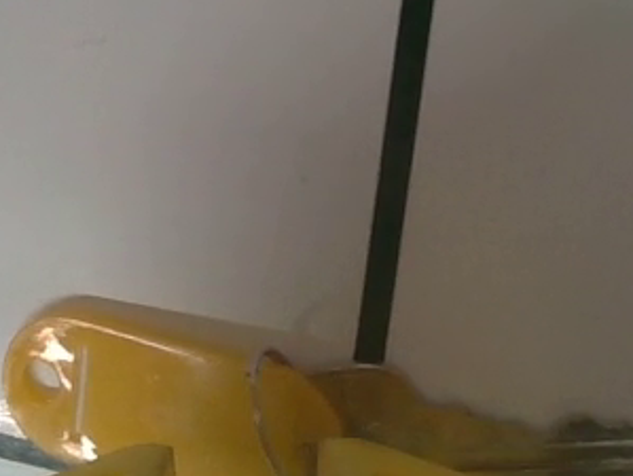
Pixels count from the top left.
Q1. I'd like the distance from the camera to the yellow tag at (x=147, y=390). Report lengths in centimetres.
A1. 11.3 centimetres

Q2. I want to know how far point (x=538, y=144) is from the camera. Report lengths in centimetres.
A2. 10.2 centimetres

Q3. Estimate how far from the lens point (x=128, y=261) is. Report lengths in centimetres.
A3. 11.3 centimetres

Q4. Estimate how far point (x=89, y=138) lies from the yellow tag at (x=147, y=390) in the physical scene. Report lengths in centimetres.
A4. 3.5 centimetres

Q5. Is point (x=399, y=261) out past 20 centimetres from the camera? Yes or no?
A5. No

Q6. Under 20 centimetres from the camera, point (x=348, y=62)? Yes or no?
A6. Yes

